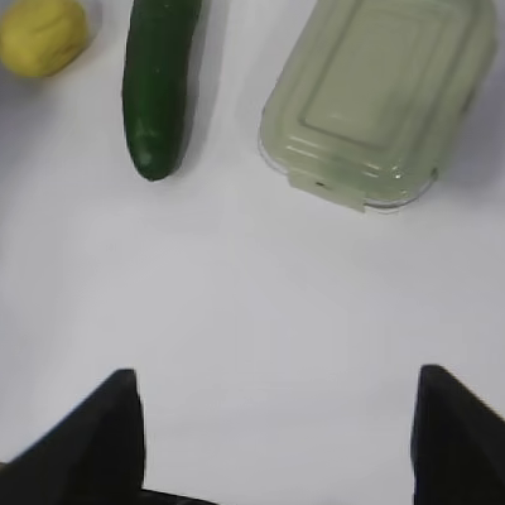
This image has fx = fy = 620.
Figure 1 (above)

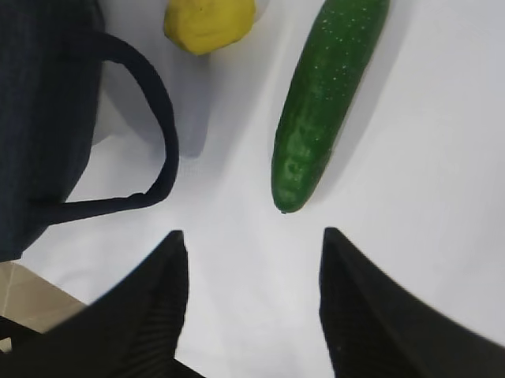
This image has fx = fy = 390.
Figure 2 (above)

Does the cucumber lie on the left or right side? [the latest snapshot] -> right
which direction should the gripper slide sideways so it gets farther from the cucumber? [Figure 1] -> right
